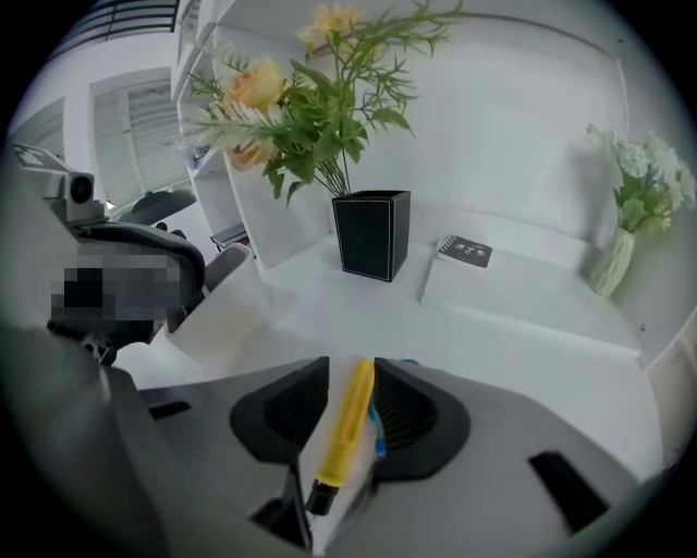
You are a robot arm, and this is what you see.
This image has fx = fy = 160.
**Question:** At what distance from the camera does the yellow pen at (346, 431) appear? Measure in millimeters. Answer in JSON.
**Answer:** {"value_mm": 91}

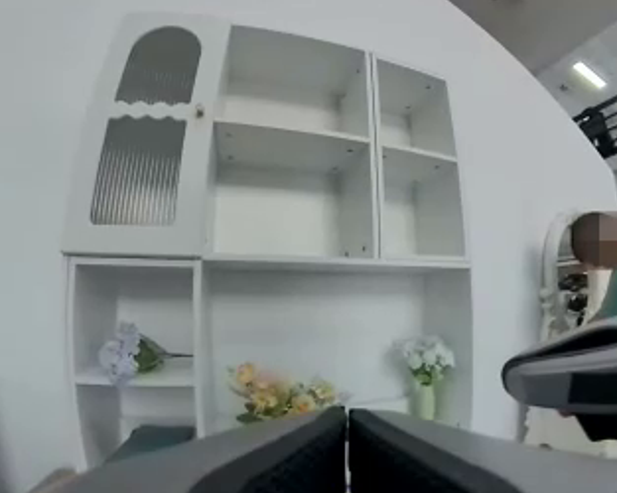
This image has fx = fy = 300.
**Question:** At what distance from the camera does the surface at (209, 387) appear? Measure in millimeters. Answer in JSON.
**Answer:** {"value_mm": 683}

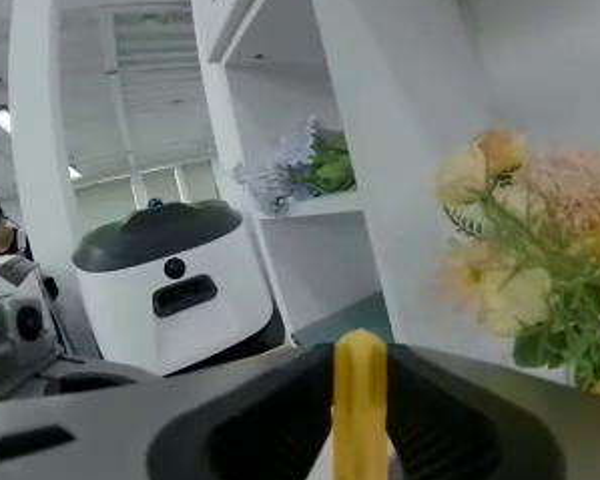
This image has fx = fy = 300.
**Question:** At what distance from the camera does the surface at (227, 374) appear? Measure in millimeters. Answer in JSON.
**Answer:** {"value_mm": 88}

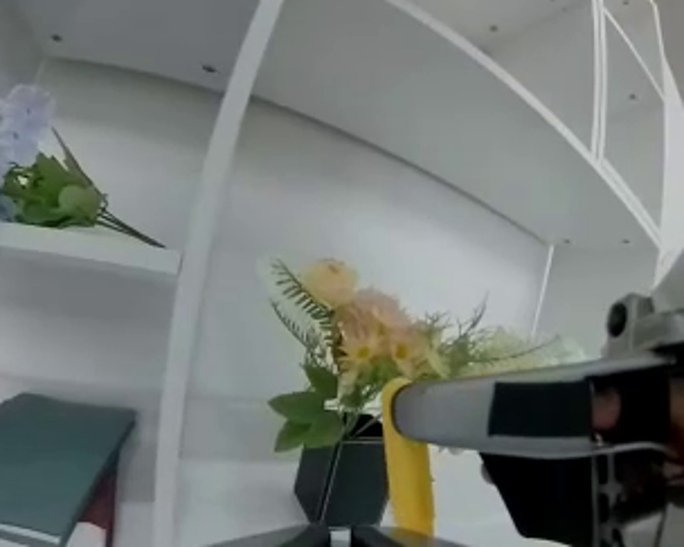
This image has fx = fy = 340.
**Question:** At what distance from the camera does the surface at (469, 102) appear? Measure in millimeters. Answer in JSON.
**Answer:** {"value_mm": 368}

